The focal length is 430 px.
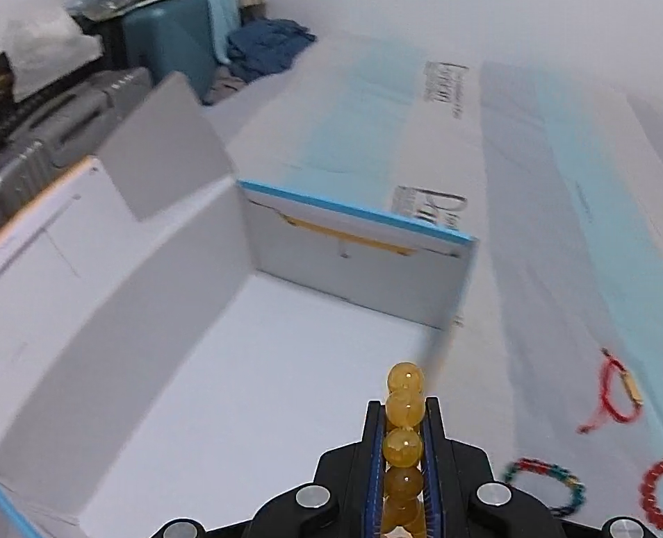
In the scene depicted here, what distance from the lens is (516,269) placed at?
481 mm

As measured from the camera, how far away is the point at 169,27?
76.2 cm

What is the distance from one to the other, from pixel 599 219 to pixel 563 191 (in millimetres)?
83

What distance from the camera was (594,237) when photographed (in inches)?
21.07

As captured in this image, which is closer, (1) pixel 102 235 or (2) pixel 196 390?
(2) pixel 196 390

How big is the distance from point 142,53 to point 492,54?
90.0cm

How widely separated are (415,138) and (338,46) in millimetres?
498

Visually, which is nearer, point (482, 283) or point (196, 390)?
point (196, 390)

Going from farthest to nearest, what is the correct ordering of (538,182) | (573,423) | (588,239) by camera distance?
1. (538,182)
2. (588,239)
3. (573,423)

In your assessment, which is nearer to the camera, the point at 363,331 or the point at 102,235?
the point at 363,331

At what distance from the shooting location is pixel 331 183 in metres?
0.631

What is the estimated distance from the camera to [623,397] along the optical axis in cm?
33.1

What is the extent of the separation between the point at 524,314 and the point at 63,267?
54.2 cm

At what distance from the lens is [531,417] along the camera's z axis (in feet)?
1.080

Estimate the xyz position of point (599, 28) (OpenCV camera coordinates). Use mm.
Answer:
(706, -713, 890)

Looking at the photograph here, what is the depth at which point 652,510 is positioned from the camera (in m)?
0.245

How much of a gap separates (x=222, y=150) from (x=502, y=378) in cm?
33.7

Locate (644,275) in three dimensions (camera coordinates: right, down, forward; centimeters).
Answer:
(42.6, -0.2, 47.4)

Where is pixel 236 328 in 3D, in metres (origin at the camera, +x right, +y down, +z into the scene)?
(-0.095, 0.057, 0.416)

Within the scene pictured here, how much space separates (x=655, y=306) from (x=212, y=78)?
1.036 meters

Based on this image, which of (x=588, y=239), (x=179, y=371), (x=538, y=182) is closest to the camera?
(x=179, y=371)

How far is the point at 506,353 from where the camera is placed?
0.384 meters

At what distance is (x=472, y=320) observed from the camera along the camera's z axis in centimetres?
41.8
